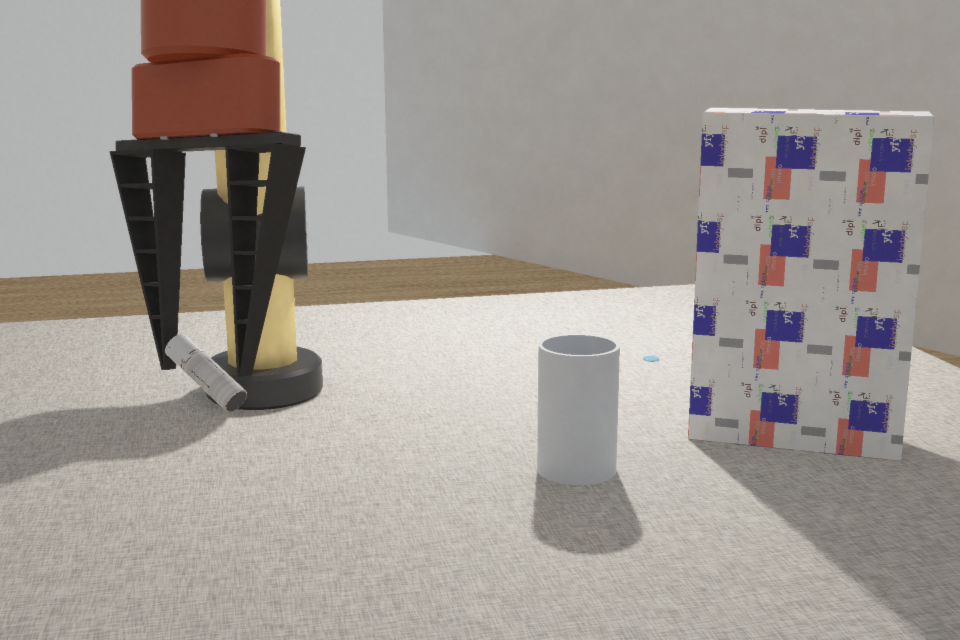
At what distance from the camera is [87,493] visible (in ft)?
2.973

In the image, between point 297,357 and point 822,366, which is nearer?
point 822,366

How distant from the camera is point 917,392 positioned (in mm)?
1148

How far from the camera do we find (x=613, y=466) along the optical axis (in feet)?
3.062

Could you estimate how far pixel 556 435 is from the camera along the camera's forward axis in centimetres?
91.5

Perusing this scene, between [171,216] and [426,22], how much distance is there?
5.357 m

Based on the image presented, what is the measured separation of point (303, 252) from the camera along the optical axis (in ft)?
3.554

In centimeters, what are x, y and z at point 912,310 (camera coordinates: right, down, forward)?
(35.9, -0.8, 93.3)

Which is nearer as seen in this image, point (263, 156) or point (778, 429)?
point (778, 429)

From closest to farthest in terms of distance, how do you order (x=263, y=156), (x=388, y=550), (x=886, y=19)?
(x=388, y=550)
(x=263, y=156)
(x=886, y=19)

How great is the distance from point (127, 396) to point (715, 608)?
0.670 meters

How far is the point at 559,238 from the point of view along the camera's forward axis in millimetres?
5281

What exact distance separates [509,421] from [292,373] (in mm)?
220

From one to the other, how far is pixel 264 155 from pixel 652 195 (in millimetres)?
3887

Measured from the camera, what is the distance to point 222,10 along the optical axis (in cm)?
54.7

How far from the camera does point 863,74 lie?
3985mm

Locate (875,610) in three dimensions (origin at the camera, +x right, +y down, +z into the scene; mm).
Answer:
(253, 186, 720)
